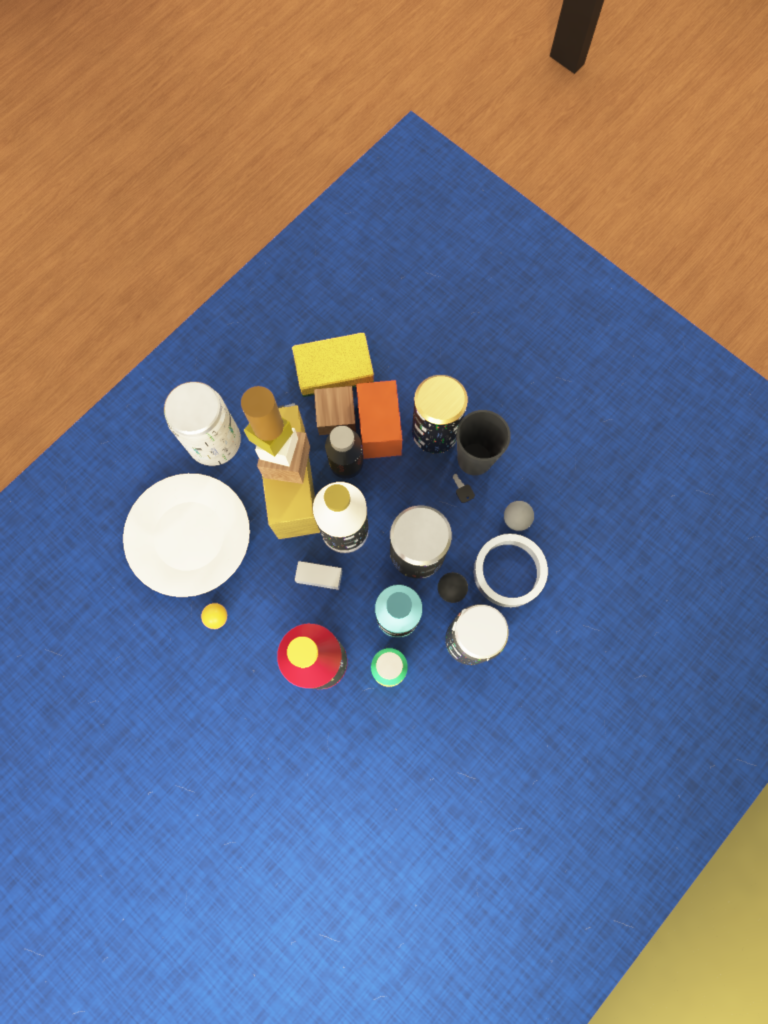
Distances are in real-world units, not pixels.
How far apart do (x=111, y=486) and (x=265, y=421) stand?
14.55 inches

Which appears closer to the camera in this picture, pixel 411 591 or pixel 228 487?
pixel 411 591

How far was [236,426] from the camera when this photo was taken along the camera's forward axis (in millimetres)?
1013

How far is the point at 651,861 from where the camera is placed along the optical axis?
0.91m

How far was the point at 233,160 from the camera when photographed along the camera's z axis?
1.93m

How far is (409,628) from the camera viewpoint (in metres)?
0.89

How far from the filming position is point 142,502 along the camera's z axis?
3.290 ft

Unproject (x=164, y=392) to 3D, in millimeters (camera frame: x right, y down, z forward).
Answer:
(-313, -170, 1058)

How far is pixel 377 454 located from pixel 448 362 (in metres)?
0.18

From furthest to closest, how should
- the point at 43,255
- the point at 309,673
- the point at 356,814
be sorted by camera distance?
the point at 43,255, the point at 356,814, the point at 309,673

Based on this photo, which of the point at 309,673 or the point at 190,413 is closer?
the point at 309,673

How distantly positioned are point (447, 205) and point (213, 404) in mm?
500

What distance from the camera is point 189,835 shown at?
0.92m

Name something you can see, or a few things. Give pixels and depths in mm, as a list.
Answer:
- cup (481,441): 1022 mm
- sponge (333,363): 1035 mm

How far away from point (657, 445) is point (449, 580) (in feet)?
1.17

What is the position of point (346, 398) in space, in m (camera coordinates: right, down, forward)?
(-0.051, -0.156, 1.018)

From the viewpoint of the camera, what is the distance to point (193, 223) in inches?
74.35

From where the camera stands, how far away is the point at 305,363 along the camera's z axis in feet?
3.40
